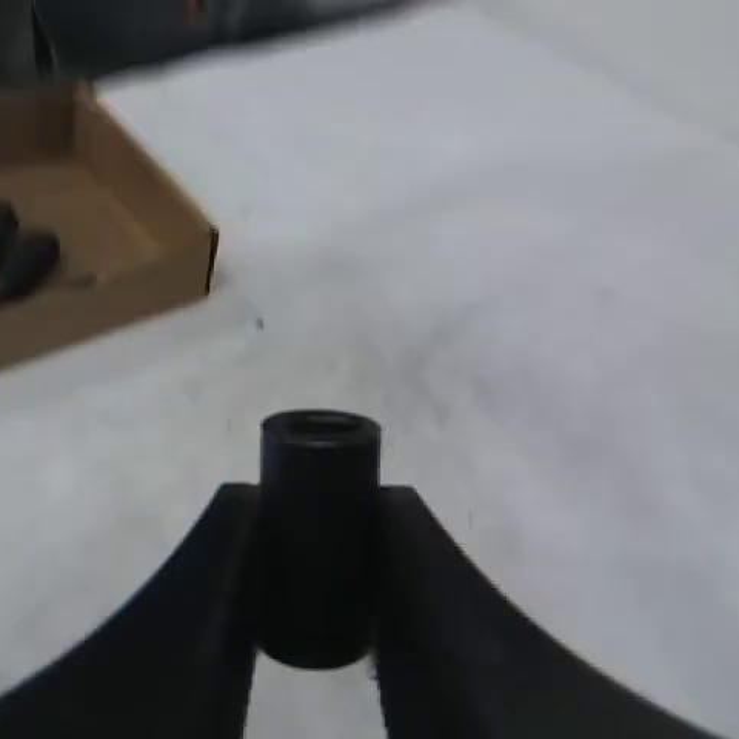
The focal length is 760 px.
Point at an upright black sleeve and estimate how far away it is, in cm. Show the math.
Position in the image: (319, 539)
Opposite edges: (309, 669), (326, 409)
Apparent size = √((326 - 309)² + (669 - 409)²) = 261 px
True size ≈ 3.7 cm
Distance = focal length × true size / apparent size = 760 × 3.7 / 261 = 10.8 cm
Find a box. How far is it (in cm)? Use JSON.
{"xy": [122, 314], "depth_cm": 36.6}
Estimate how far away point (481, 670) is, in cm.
6.9
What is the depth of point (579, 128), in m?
0.624
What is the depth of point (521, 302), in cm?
44.1
